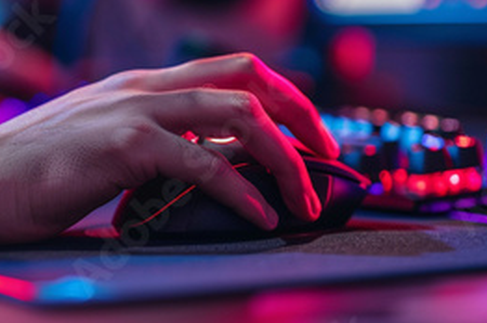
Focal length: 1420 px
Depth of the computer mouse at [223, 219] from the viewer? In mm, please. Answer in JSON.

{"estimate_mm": 639}

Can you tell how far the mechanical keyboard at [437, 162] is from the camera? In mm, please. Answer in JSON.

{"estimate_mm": 725}

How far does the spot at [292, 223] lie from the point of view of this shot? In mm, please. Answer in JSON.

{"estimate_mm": 662}

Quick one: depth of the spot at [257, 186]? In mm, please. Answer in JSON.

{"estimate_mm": 653}

